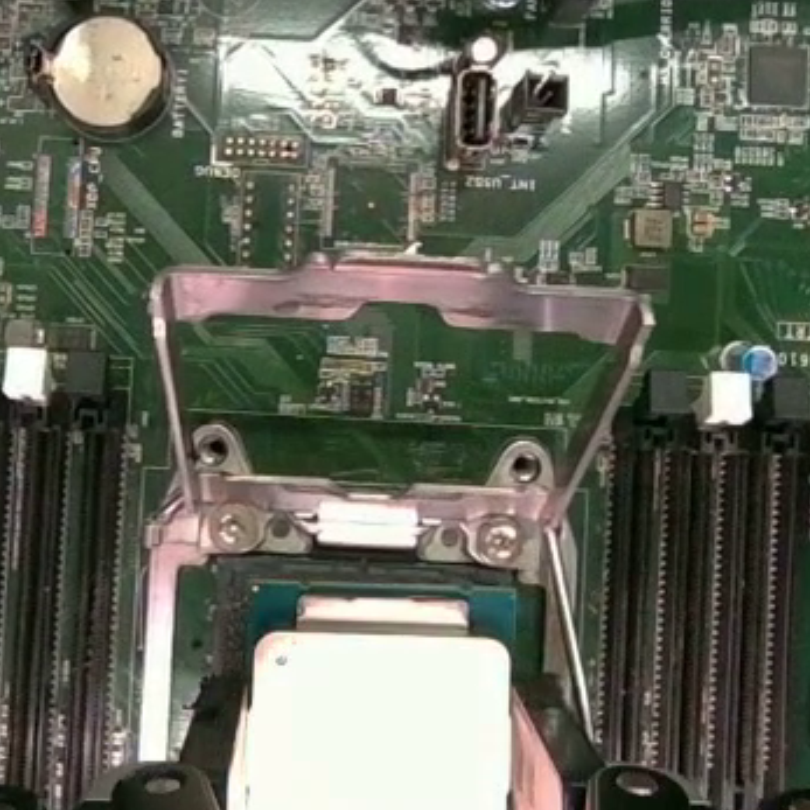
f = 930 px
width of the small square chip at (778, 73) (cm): 1.1
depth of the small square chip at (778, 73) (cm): 17.0
